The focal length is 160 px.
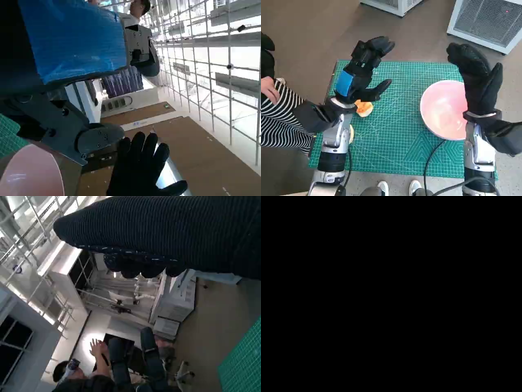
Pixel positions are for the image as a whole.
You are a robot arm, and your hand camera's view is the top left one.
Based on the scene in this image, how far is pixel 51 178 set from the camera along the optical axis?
12.14 inches

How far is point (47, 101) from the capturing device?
0.069 metres

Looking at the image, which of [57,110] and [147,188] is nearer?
[57,110]

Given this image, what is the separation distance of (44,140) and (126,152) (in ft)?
0.754

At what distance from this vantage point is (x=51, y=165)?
0.307 meters

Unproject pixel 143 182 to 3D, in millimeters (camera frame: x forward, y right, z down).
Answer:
(256, 22, 135)

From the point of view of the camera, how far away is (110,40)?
0.063 metres

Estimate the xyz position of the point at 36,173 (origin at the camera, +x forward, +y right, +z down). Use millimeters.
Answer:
(301, -177, 143)

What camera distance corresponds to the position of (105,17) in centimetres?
6.1

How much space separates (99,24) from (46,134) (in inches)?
1.97

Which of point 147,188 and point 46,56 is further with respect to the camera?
point 147,188

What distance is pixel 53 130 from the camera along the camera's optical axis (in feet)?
0.234

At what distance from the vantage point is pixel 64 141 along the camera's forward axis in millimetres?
77

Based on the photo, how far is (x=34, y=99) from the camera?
63mm

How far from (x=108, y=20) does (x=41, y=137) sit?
0.181ft

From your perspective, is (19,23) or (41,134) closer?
(19,23)

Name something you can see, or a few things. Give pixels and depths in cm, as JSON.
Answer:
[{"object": "pink bowl", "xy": [30, 172], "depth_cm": 29.6}]

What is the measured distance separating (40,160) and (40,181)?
0.044 meters
